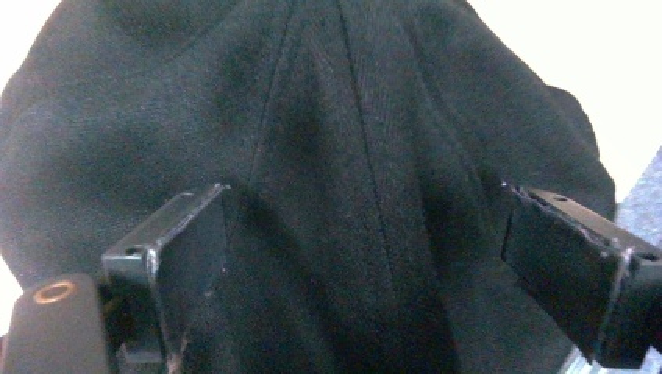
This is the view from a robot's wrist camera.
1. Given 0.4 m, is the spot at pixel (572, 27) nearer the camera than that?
yes
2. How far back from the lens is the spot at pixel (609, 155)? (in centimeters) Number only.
21.6
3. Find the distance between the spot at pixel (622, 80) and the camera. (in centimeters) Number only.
22.6
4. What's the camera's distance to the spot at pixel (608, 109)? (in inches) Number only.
8.7
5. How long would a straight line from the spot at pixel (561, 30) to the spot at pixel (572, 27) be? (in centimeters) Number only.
1.0
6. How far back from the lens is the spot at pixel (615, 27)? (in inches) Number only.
9.1
